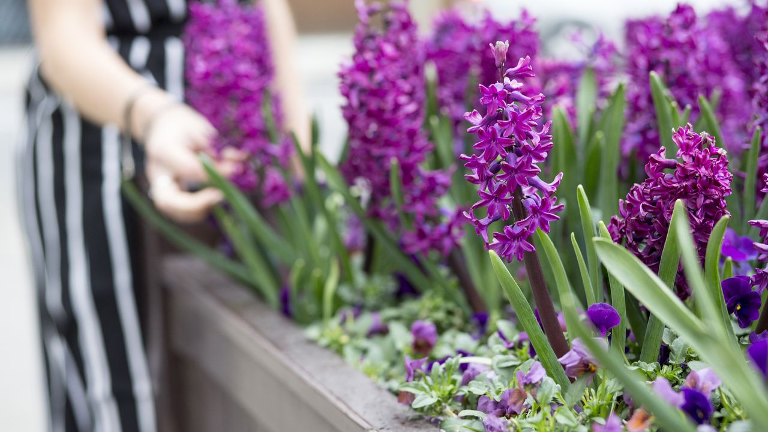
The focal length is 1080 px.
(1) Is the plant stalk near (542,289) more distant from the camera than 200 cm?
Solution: no
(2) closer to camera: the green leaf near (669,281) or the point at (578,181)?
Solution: the green leaf near (669,281)
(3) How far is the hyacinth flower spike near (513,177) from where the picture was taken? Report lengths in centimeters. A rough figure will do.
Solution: 78 cm
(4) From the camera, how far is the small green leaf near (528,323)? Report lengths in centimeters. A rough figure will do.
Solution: 82 cm
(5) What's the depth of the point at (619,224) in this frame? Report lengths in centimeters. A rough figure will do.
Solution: 83 cm
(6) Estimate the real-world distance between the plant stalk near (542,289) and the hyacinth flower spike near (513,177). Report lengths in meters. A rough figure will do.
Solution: 0.11 m
